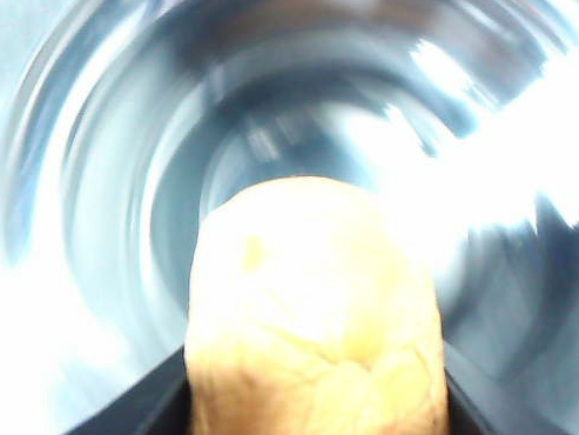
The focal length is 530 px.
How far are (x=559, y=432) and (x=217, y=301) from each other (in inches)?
2.35

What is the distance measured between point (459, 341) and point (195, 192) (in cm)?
14.7

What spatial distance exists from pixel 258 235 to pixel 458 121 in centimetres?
18.3

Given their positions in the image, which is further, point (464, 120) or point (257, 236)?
point (464, 120)

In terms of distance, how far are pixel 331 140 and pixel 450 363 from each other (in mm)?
186

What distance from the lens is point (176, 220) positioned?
267 mm

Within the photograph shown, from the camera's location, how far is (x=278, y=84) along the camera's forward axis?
27.0cm

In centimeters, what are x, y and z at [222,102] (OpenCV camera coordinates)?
(-3.4, -5.8, 27.2)

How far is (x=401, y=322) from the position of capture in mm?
97

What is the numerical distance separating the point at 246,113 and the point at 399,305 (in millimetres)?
194

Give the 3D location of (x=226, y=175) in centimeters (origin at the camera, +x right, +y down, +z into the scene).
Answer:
(-3.2, -2.1, 27.4)

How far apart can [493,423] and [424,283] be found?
3.5 cm

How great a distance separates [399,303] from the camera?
0.325 ft

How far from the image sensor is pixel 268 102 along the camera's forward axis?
27.4cm

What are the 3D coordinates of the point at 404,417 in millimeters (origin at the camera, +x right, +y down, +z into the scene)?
(19, 33, 86)

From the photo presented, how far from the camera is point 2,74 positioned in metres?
0.338

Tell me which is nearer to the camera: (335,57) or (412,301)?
(412,301)

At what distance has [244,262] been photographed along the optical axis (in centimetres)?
10.1

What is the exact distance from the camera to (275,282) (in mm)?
96

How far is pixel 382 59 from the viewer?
0.856 ft

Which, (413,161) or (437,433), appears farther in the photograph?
(413,161)
